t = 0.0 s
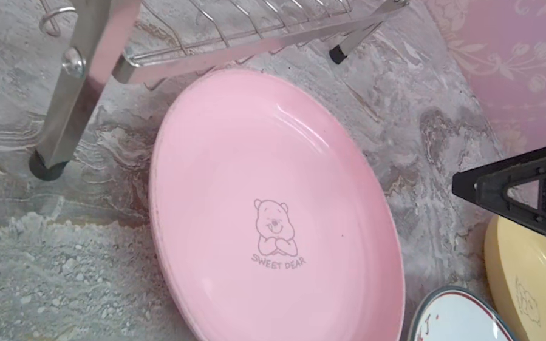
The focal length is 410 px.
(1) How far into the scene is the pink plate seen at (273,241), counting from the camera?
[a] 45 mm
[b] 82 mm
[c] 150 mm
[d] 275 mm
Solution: [d] 275 mm
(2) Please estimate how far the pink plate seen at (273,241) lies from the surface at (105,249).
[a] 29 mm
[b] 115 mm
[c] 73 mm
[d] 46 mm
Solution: [b] 115 mm
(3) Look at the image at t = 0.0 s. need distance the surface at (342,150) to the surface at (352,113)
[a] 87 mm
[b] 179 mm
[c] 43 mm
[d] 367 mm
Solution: [a] 87 mm
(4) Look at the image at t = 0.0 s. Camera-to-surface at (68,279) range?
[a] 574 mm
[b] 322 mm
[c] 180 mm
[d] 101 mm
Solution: [c] 180 mm
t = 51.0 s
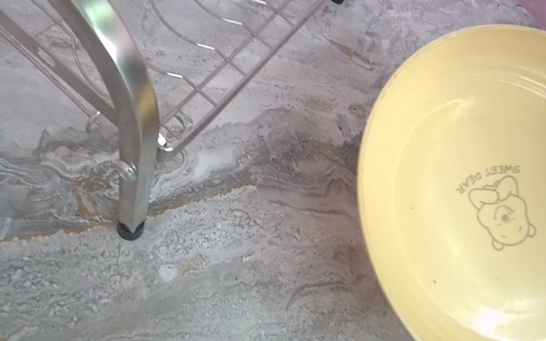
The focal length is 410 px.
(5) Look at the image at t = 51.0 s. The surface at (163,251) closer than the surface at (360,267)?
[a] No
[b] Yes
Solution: [b] Yes
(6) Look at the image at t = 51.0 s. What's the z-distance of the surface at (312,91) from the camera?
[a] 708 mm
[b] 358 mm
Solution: [b] 358 mm
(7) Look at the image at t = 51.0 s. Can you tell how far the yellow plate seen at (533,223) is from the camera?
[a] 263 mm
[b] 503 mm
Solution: [a] 263 mm
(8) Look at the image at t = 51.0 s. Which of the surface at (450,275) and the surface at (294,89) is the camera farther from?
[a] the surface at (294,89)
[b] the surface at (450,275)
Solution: [a] the surface at (294,89)
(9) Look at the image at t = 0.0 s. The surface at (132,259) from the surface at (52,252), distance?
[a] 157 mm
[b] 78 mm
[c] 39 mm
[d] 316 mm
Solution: [c] 39 mm
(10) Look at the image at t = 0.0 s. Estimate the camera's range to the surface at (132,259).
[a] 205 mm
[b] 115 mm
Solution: [a] 205 mm
